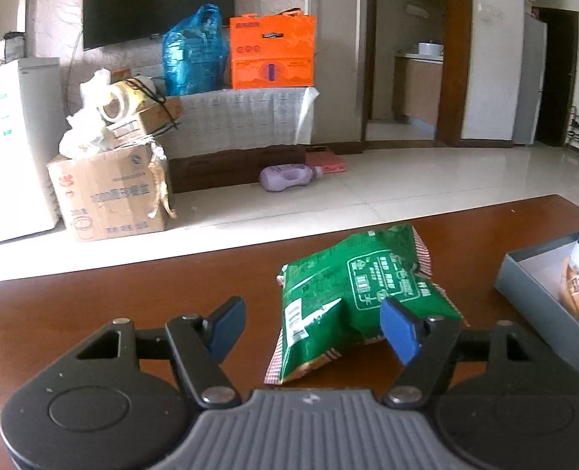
- point (220,99) vs point (85,183) depth delta: 1.1 feet.
- point (535,98) vs point (320,27) depth delta: 2.8 feet.
- point (542,30) vs point (234,124) depth delta: 2.0 feet.
- point (85,183) ↔ point (320,27) distance: 5.4 feet.
- point (344,91) z-depth: 6.6 feet.
- distance point (220,99) to point (344,91): 3.2 feet.
- est. distance point (234,124) to point (542,30): 11.9 feet.
